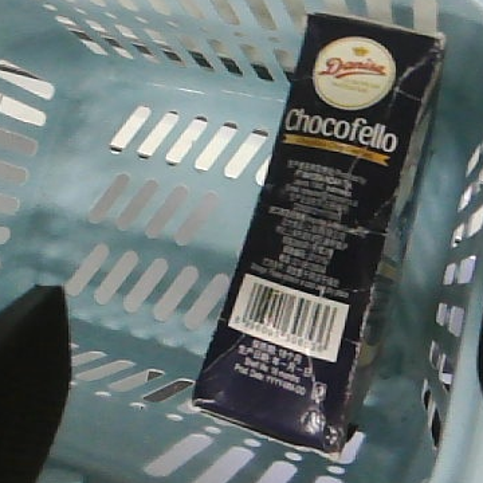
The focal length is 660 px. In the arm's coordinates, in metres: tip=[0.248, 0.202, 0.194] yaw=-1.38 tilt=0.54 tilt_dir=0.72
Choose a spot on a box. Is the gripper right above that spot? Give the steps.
Box: at (333, 226)
Spot straight below the gripper: (328, 299)
Gap right in the image: about 0.001 m
Gap up in the image: about 0.019 m
Image right, in the arm's axes = (cos(yaw), sin(yaw)) = (cos(-1.38), sin(-1.38)) = (0.190, -0.982)
Image up, in the arm's axes = (-sin(yaw), cos(yaw)) = (0.982, 0.190)
Move = gap right * image right + gap up * image up = 0.001 * (0.190, -0.982) + 0.019 * (0.982, 0.190) = (0.019, 0.003) m
New position = tip + move = (0.248, 0.202) + (0.019, 0.003) = (0.267, 0.205) m
Length of the move = sqrt(0.019^2 + 0.003^2) = 0.019 m
Lined up (within 0.02 m)? 0.019 < 0.02, so yes
